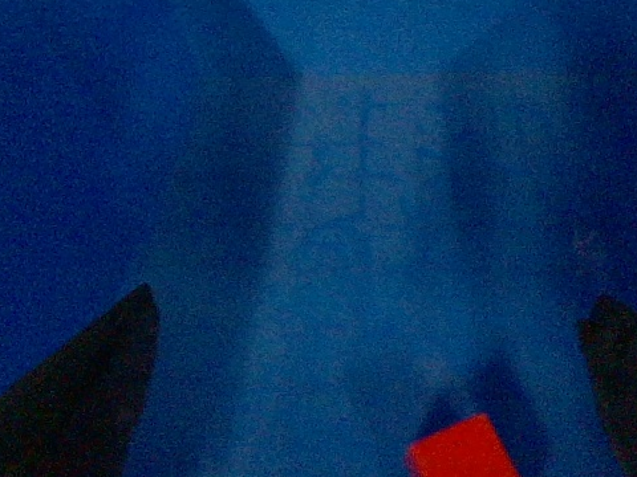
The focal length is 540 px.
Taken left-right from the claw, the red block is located 39 mm to the right.
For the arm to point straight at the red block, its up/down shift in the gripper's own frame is 100 mm down.
